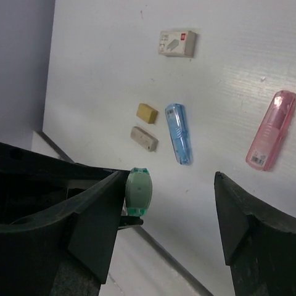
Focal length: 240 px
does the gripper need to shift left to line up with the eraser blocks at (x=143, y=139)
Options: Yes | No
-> Yes
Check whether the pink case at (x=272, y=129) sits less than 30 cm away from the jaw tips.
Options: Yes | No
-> Yes
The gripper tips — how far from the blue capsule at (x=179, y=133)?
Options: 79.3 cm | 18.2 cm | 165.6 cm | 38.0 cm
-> 18.2 cm
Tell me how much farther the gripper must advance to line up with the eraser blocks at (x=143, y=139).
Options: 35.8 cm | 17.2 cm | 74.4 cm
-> 17.2 cm
